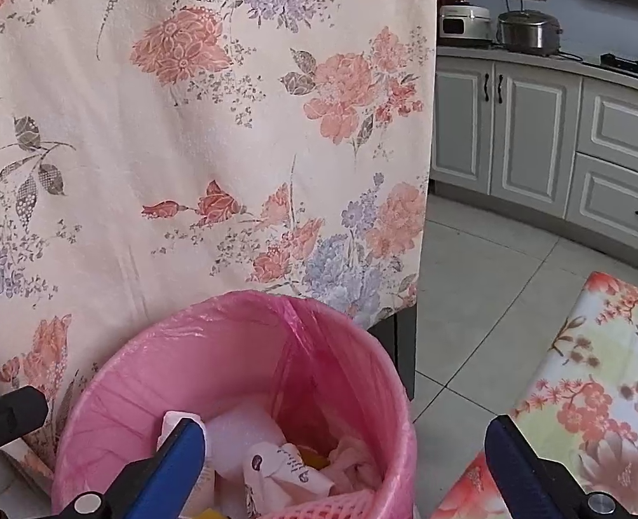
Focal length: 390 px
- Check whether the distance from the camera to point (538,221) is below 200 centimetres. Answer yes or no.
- yes
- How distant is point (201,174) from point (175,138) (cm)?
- 4.4 centimetres
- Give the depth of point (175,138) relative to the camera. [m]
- 0.322 metres
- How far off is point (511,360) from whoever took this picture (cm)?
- 103.5 centimetres
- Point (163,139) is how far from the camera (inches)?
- 12.5 inches
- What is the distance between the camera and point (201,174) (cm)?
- 34.8 centimetres
